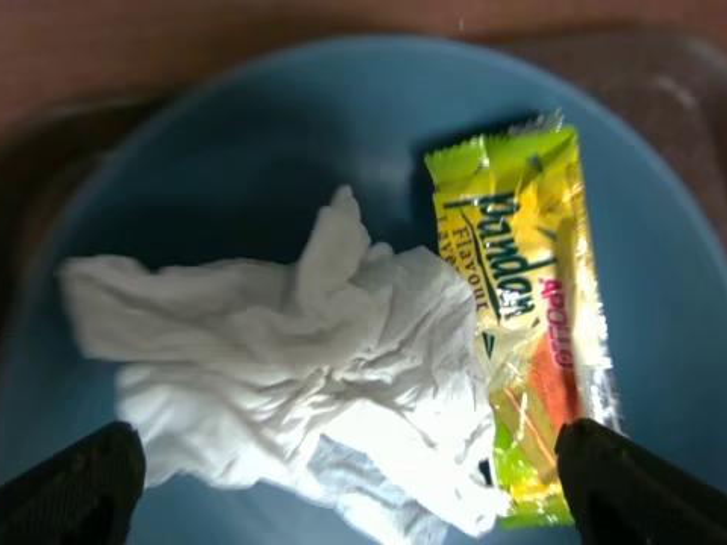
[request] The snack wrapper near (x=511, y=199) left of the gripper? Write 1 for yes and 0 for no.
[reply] 0
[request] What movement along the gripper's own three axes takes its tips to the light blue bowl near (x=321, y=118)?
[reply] left: 7mm, up: 49mm and forward: 83mm
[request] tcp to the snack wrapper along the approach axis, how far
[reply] 76mm
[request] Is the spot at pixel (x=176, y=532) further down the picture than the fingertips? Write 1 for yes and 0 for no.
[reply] 1
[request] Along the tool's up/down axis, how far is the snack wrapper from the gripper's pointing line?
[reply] up: 26mm
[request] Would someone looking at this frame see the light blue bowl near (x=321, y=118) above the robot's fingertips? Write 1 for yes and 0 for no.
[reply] 1
